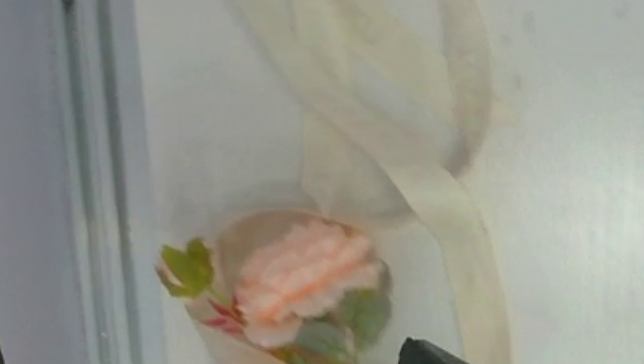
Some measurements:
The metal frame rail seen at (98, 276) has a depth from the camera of 463 millimetres.
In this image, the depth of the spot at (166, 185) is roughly 403 millimetres.
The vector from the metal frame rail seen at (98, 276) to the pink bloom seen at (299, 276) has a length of 200 millimetres.
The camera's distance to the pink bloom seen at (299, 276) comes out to 324 millimetres.
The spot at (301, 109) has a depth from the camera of 381 millimetres.
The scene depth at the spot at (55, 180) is 453 millimetres.
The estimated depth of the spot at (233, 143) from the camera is 392 millimetres.
